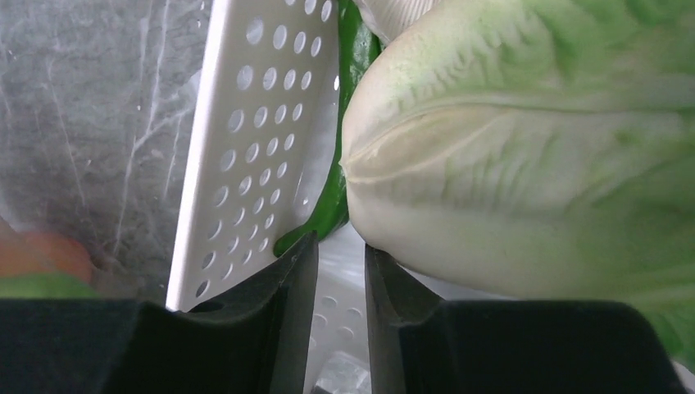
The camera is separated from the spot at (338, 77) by 168 millimetres.
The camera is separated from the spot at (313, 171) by 189 millimetres.
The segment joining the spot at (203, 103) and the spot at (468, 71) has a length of 77 millimetres.
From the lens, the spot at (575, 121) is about 78 millimetres away.
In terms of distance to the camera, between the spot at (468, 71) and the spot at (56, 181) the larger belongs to the spot at (56, 181).
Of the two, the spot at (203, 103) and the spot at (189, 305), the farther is the spot at (189, 305).
